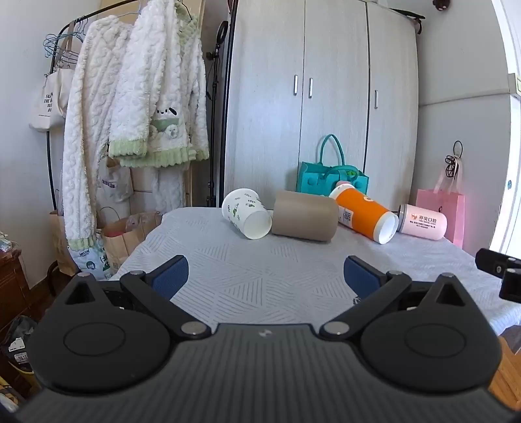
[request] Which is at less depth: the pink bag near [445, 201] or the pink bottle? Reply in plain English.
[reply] Going with the pink bottle.
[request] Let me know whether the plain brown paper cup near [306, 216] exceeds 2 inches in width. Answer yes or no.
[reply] yes
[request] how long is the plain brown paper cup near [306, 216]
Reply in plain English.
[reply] My estimate is 4.0 inches.
